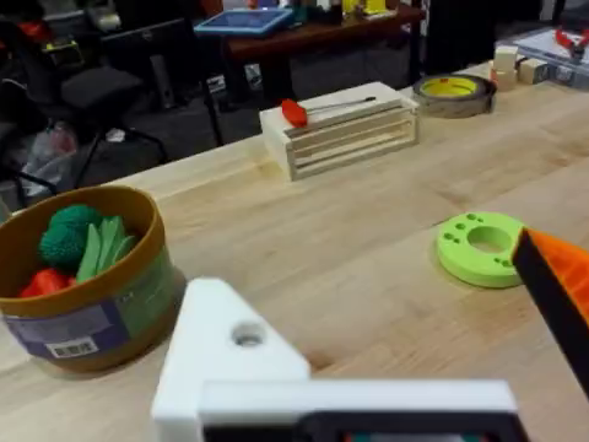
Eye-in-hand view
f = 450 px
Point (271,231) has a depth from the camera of 1.6ft.
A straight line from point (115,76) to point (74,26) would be 4.2ft long.
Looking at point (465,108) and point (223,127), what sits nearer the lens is point (465,108).
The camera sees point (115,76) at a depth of 7.6ft.
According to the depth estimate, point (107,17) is 10.5ft from the camera.
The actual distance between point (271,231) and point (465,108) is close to 1.1ft.
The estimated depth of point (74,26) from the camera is 10.6ft.
